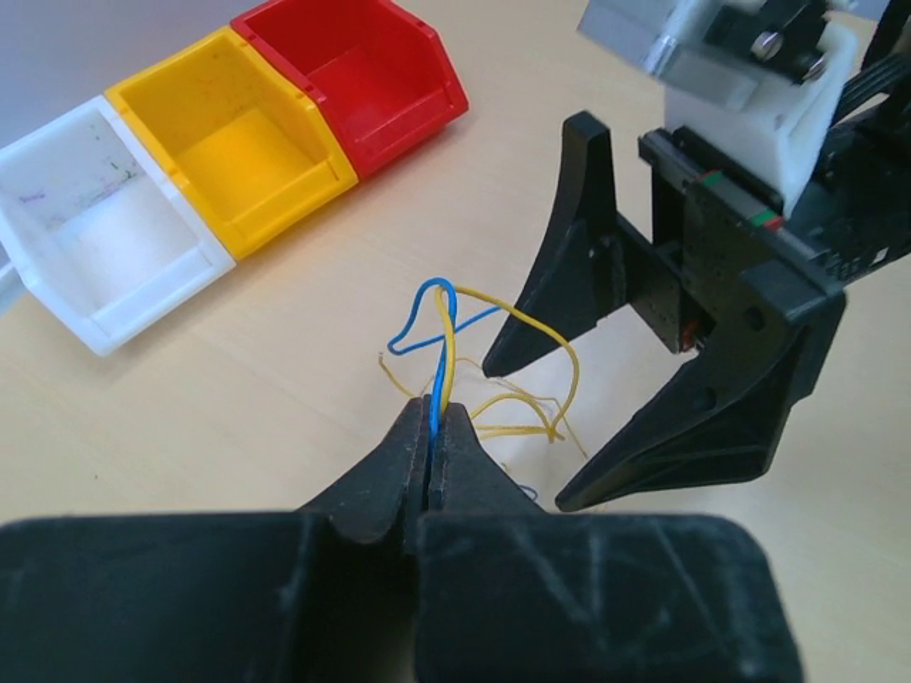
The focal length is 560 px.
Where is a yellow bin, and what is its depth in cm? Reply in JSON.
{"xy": [248, 148], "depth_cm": 51.7}
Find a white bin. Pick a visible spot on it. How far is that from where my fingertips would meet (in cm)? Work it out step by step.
Where the fingertips would meet: pixel (437, 410), depth ≈ 14.9 cm
White bin: pixel (103, 238), depth ≈ 48.2 cm
Ahead = object depth - fingertip depth = 48.2 - 14.9 = 33.3 cm
Right of the fingertips ≈ -30.5 cm
Down from the fingertips ≈ -11.3 cm
Straight-line distance = √(ahead² + right² + down²) = √(33.3² + (-30.5)² + (-11.3)²) = 46.5 cm
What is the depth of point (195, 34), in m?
0.545
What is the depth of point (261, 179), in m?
0.498
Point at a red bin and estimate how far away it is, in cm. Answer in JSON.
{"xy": [375, 67], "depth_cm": 54.6}
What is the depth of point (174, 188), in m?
0.400
